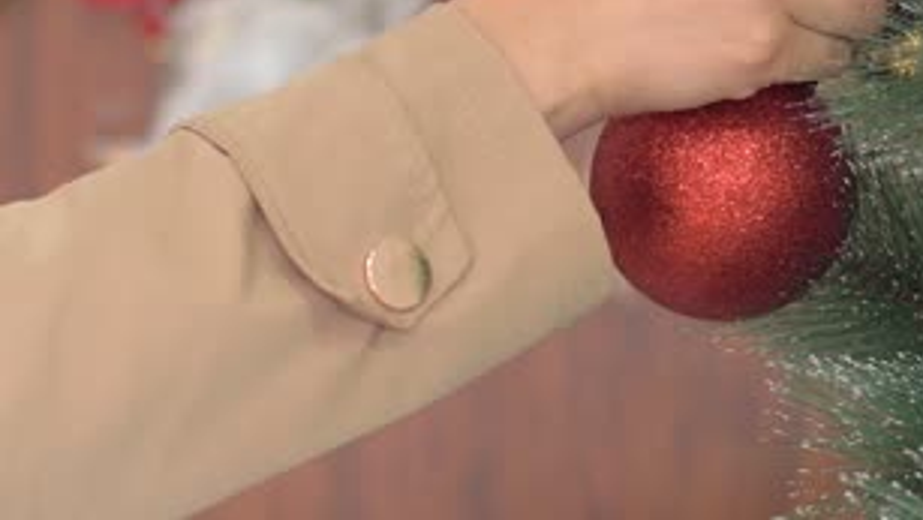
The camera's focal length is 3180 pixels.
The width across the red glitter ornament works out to 3.1 inches.
